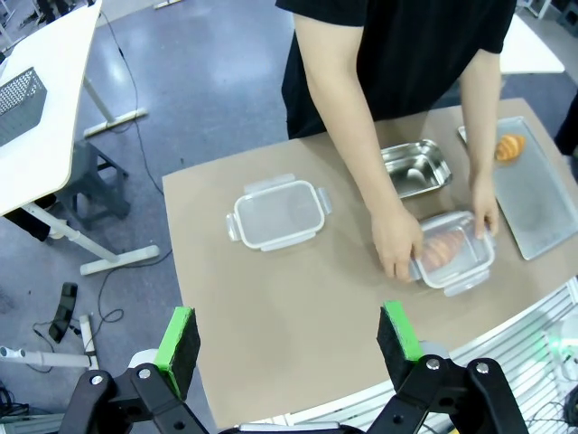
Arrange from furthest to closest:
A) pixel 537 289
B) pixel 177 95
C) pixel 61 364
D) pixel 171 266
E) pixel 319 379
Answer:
pixel 177 95 > pixel 171 266 > pixel 61 364 > pixel 537 289 > pixel 319 379

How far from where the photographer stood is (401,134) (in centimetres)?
81.5

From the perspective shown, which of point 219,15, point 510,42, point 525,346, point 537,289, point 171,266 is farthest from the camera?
point 219,15

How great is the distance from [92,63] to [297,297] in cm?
278.3

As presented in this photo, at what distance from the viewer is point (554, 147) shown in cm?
81.3

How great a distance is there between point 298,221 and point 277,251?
82mm

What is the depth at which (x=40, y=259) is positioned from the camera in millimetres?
1632

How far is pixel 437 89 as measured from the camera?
0.681m

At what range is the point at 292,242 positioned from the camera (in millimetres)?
698

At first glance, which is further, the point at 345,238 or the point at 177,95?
the point at 177,95

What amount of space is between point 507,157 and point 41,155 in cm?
142.2

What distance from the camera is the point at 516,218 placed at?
720 millimetres

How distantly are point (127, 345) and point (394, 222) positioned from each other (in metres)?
1.487

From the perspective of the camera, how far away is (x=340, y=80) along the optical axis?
52.3 cm

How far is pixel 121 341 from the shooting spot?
1.467 metres

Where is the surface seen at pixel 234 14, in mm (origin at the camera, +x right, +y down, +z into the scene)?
(-465, -1772, 2382)

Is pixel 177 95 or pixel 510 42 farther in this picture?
pixel 177 95

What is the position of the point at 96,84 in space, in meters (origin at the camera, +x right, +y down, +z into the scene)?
(-1.535, -1.094, 2.135)

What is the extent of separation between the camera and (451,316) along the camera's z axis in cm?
63.6

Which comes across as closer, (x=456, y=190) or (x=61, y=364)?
(x=456, y=190)

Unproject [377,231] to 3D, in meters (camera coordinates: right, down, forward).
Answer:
(0.166, 0.017, 0.596)

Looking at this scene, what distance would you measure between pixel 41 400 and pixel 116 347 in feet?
2.260

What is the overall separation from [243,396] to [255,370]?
0.198 ft
